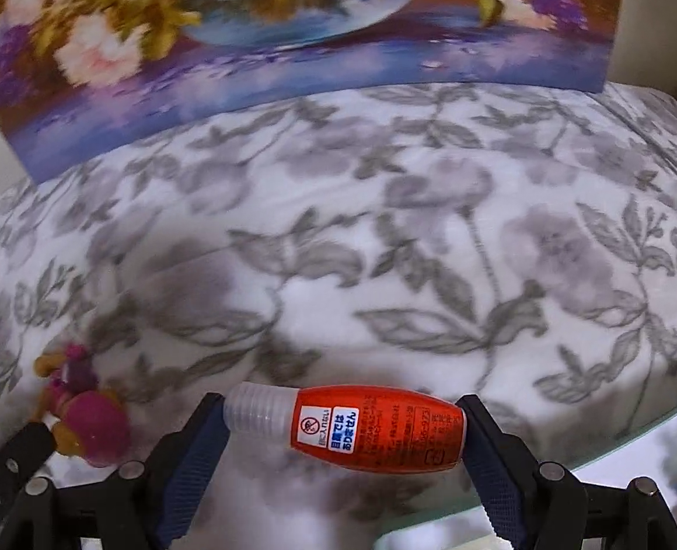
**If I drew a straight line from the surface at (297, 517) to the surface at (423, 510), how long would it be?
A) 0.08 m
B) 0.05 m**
B)

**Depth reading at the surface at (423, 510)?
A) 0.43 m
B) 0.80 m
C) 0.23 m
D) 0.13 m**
D)

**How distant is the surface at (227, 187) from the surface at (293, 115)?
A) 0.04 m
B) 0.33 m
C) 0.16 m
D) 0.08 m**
D)

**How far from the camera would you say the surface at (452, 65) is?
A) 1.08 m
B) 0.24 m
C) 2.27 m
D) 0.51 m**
B)

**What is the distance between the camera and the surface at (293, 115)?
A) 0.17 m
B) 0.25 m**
B)

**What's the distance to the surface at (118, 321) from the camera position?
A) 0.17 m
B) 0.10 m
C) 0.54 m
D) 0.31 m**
A)

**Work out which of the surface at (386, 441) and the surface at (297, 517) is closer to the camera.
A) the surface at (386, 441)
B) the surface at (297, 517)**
A)

